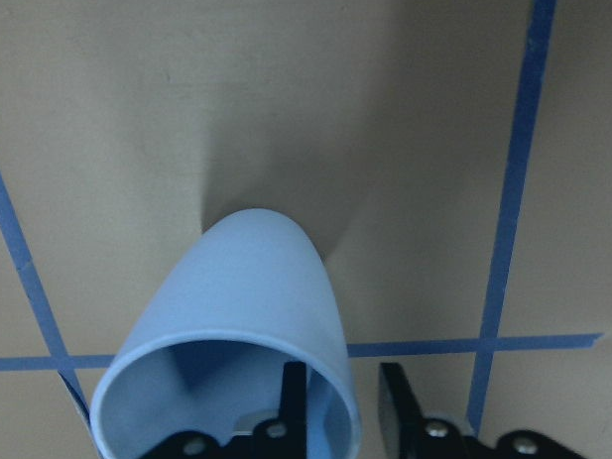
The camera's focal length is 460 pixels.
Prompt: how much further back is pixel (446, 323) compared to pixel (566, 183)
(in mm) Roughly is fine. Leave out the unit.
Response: 39

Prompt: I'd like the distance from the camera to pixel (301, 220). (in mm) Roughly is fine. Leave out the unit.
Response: 224

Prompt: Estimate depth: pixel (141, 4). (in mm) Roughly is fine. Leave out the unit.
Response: 180

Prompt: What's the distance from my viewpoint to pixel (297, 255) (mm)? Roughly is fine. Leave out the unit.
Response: 189

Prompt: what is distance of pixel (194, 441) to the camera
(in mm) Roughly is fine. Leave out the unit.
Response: 106

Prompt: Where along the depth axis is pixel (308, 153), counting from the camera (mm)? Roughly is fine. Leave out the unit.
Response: 208

